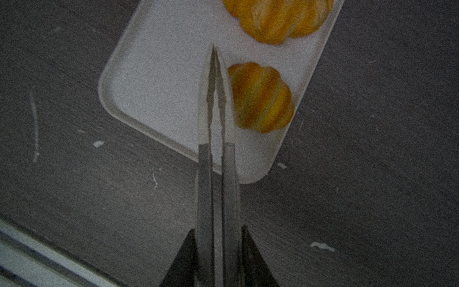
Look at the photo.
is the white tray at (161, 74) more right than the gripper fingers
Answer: No.
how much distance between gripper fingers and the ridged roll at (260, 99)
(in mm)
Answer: About 120mm.
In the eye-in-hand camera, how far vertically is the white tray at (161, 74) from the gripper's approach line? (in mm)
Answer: 71mm up.
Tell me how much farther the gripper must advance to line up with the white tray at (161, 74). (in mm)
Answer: About 154mm.
